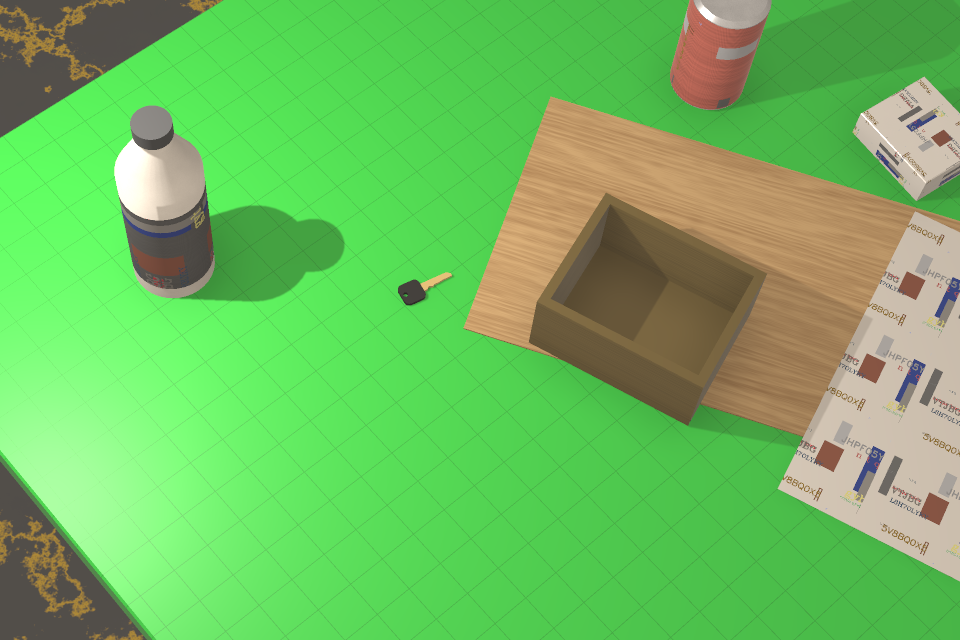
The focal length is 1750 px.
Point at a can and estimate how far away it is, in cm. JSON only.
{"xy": [717, 50], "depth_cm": 146.1}
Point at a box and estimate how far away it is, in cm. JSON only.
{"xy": [914, 137], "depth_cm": 150.3}
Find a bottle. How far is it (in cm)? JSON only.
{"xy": [164, 206], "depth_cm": 129.2}
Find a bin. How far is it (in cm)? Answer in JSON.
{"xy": [646, 306], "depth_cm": 143.3}
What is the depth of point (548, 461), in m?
1.365
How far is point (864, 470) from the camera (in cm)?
137.8
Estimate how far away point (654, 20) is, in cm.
158.2
